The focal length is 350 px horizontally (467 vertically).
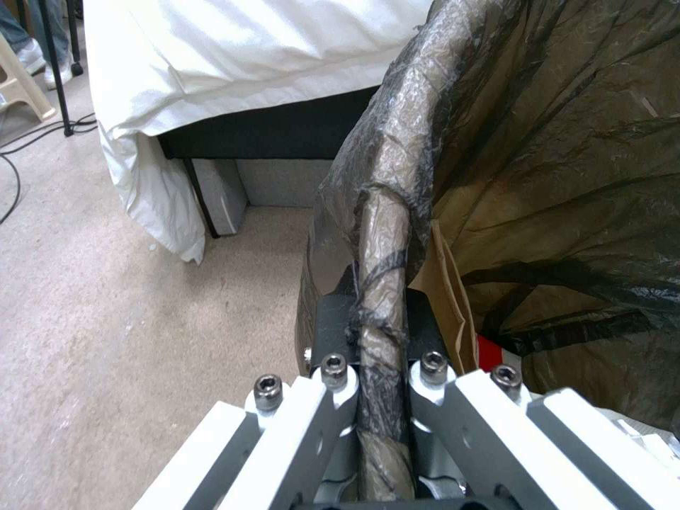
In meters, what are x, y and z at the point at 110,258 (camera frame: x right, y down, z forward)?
(-0.571, -0.001, 0.868)

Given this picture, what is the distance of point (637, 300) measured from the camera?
21.9cm

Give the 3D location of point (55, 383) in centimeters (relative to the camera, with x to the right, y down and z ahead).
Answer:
(-55.4, 18.3, 67.7)

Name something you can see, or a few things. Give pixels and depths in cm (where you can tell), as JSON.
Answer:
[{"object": "brown paper bag", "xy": [445, 297]}, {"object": "trash bin", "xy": [539, 176], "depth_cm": 21.7}]

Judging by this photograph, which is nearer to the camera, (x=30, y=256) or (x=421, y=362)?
(x=421, y=362)

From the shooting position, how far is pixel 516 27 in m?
0.156

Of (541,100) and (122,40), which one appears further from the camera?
(122,40)

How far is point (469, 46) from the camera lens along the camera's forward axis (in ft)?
0.421

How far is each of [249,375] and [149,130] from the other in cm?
35.8

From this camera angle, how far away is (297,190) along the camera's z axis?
0.849 m

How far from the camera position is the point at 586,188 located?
0.210m

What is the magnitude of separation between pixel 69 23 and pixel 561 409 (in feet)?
7.288

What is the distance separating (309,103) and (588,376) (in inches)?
18.78

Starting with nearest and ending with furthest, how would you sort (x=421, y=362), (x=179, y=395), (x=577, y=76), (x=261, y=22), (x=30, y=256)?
(x=421, y=362), (x=577, y=76), (x=261, y=22), (x=179, y=395), (x=30, y=256)

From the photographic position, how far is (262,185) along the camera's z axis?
0.866 metres

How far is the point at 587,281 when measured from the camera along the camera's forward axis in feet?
0.769

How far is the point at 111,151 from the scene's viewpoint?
0.582m

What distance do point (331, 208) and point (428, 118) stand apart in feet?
0.195
